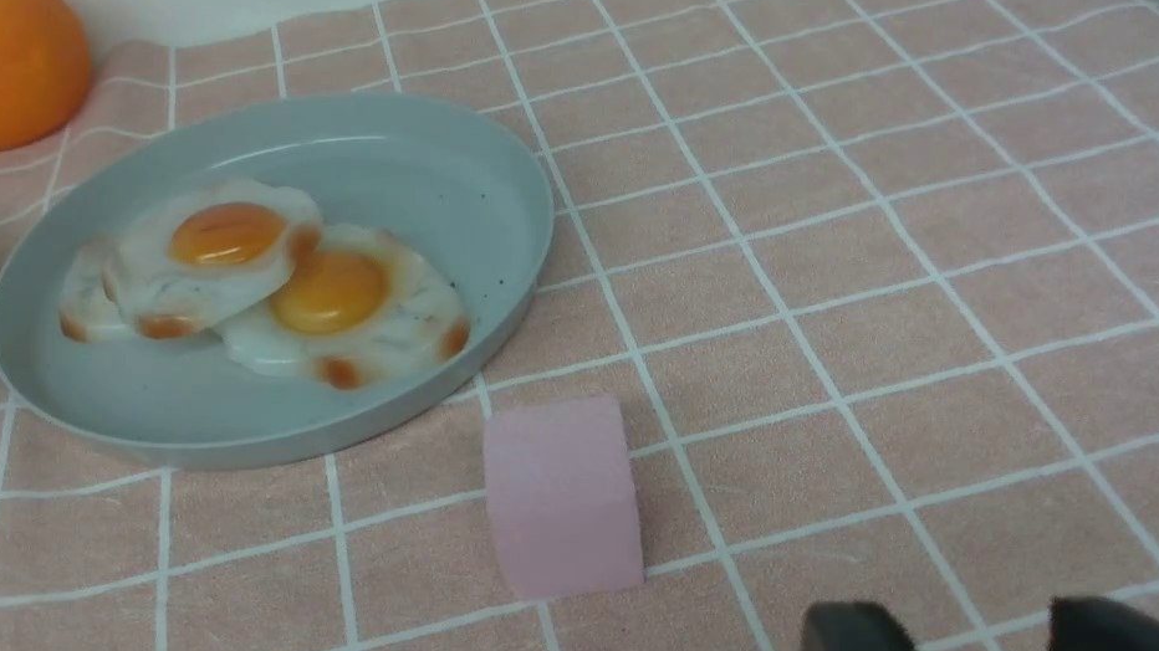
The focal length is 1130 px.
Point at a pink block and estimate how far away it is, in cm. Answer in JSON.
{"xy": [558, 478], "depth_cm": 26.7}
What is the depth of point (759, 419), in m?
0.317
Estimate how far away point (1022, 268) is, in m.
0.345
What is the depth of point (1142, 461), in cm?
29.0
